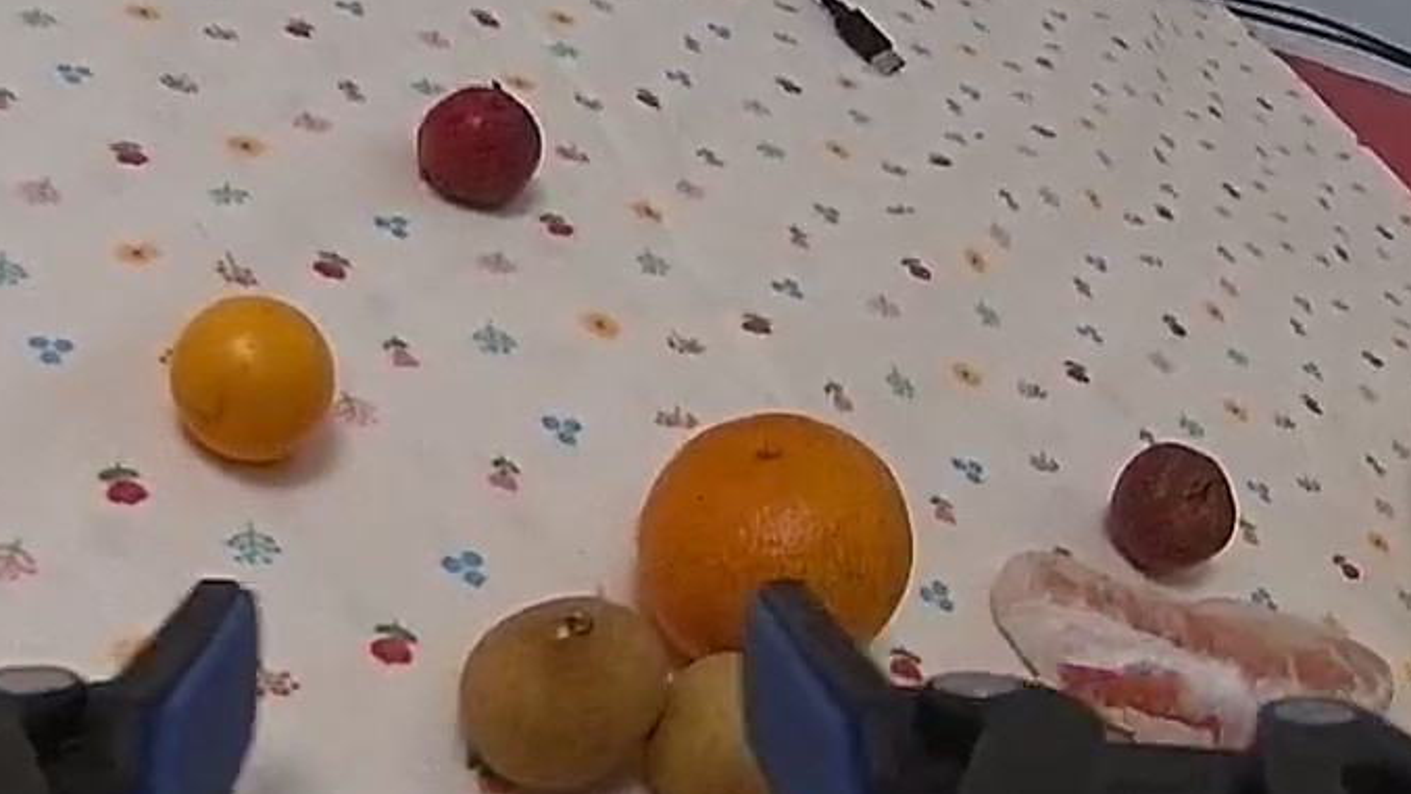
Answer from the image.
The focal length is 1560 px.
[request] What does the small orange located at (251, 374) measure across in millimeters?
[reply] about 25 millimeters
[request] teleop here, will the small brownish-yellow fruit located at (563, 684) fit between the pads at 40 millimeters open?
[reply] yes
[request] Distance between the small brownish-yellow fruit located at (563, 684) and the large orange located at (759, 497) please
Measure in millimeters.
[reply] about 44 millimeters
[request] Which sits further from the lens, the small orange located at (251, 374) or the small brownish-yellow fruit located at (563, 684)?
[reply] the small orange
